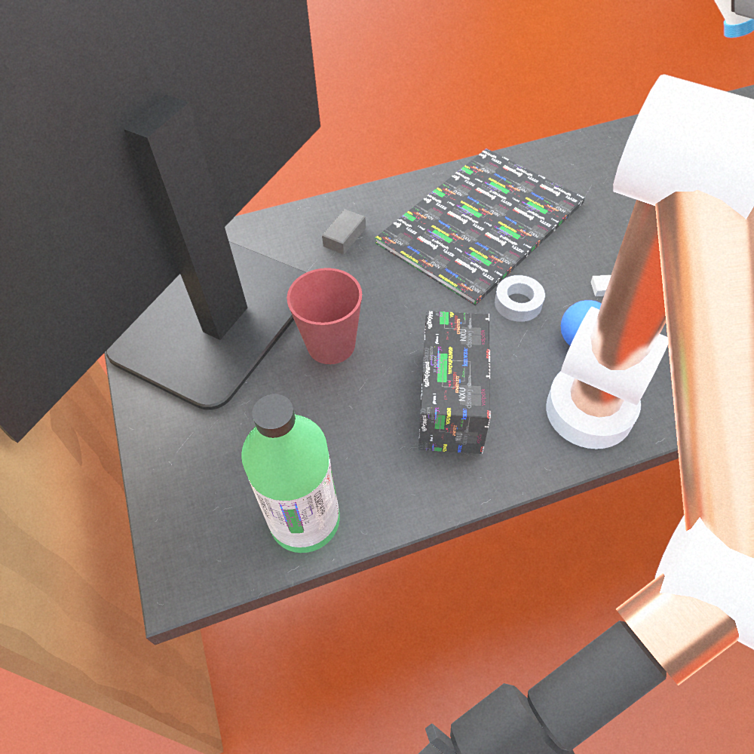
Need to know if the box at [455, 383] is further from the camera than the book at [479, 225]. (Y/N)
N.

Need to know if pixel [225, 87] is further from the camera than the block at [344, 231]. (Y/N)
N.

Need to know if pixel [203, 315] is further from the camera than pixel [436, 189]. (Y/N)
N.

Need to know if pixel [322, 667] is further from the camera than pixel [176, 704]. (Y/N)
Y.

Need to know if pixel [175, 240] is further from the camera than pixel [518, 26]. (Y/N)
N.

how far apart pixel [225, 87] and the book at [479, 225]
Give it in millimetres.
364 millimeters.

Please determine how far apart the block at [344, 231] and the box at [455, 383] are. Give it in millimetres.
298 millimeters.

Estimate the true distance between pixel [436, 189] and pixel [175, 240]. Give it in millimetres.
397 millimeters.

